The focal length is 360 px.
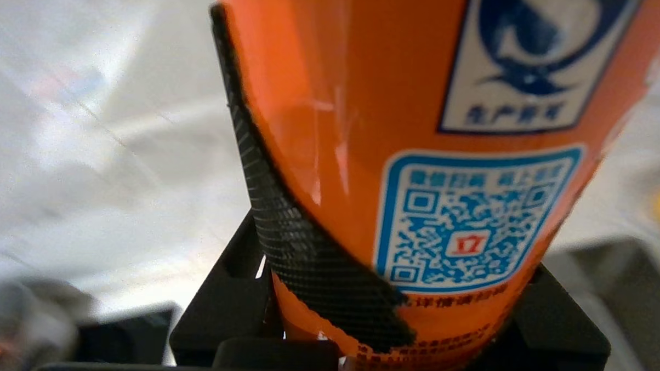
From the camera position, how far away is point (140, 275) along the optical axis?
674 millimetres

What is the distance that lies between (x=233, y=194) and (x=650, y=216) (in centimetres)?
66.1

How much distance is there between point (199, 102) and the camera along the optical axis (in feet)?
1.409

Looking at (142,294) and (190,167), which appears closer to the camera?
(190,167)

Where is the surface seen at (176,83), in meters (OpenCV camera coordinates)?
(-0.175, -0.117, 0.412)

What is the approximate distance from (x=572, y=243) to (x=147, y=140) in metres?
0.654

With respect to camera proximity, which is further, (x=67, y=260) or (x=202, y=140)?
(x=67, y=260)

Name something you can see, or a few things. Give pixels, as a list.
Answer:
- orange bottle [404,153]

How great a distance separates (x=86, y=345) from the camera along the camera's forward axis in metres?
0.666

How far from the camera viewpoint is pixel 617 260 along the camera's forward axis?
0.557 metres

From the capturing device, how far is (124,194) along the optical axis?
52.2cm

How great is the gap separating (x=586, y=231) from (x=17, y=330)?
962 millimetres

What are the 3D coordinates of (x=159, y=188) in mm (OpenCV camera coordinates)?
(-244, 4, 519)

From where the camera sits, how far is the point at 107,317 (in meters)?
0.691

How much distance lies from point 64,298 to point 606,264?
982 millimetres

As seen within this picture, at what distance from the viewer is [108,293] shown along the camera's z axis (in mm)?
697

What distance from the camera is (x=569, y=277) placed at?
0.559 m
